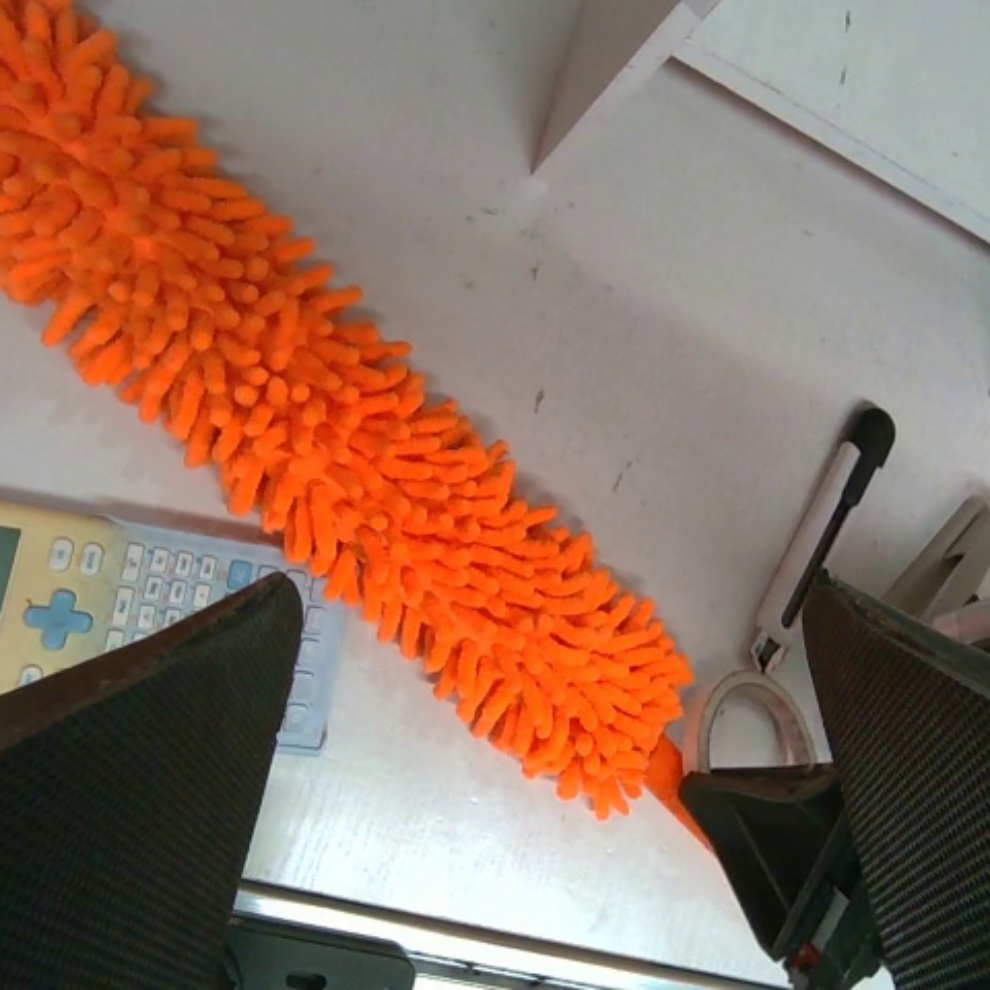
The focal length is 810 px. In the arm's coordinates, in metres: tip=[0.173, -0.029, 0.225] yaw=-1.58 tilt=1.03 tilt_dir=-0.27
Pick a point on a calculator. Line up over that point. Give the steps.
Calculator: pixel (15, 588)
Spot straight below the gripper: (360, 583)
Error right in the image ≈ -0.121 m
Error up in the image ≈ -0.001 m
Image right, in the arm's axes = (cos(yaw), sin(yaw)) = (cos(-1.58), sin(-1.58)) = (-0.009, -1.000)
Image up, in the arm's axes = (-sin(yaw), cos(yaw)) = (1.000, -0.009)
Move = error right × image right + error up × image up = -0.121 × (-0.009, -1.000) + (-0.001) × (1.000, -0.009) = (0.000, 0.121) m
New position = tip + move = (0.173, -0.029) + (0.000, 0.121) = (0.173, 0.092) m
Length of the move = √(0.000² + 0.121²) = 0.121 m
Lined up before moving (within 0.02 m)? 0.121 ≥ 0.02, so no
